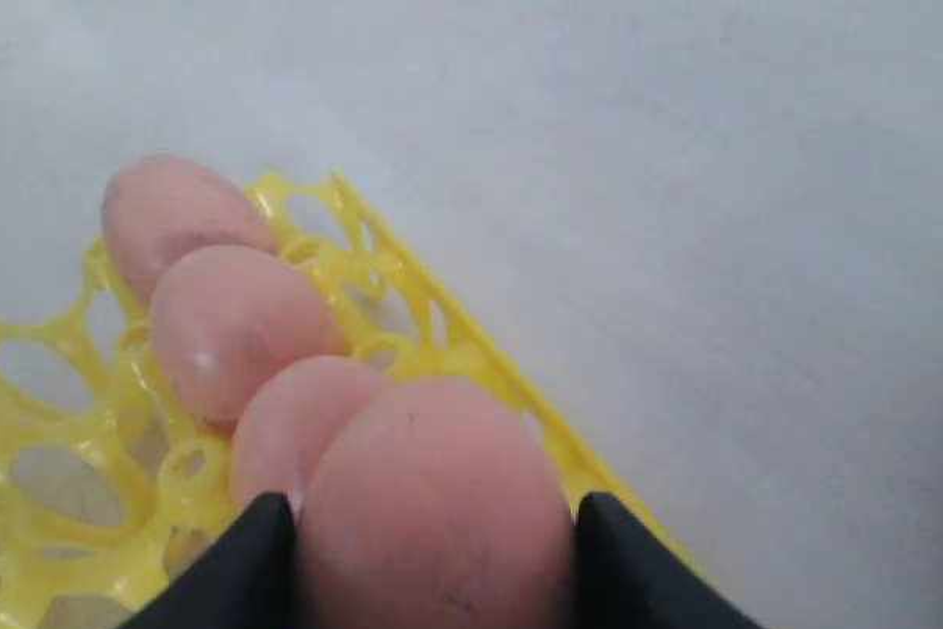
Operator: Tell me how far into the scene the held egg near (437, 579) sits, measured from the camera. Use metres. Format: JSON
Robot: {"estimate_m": 0.093}
